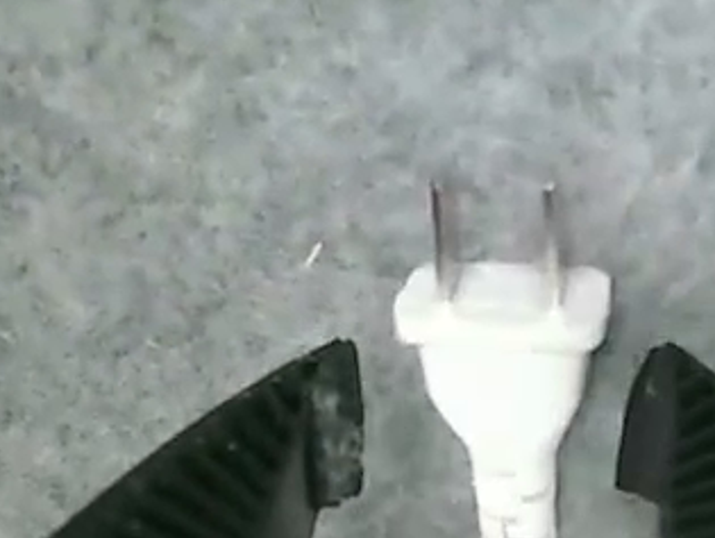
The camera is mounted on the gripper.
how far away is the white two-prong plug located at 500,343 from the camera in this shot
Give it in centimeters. 12.0
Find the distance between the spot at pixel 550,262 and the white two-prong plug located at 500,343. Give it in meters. 0.011
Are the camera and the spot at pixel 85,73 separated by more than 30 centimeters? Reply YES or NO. NO
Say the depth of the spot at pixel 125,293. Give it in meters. 0.141
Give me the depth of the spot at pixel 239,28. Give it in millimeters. 121
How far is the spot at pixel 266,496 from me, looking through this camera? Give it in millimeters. 103
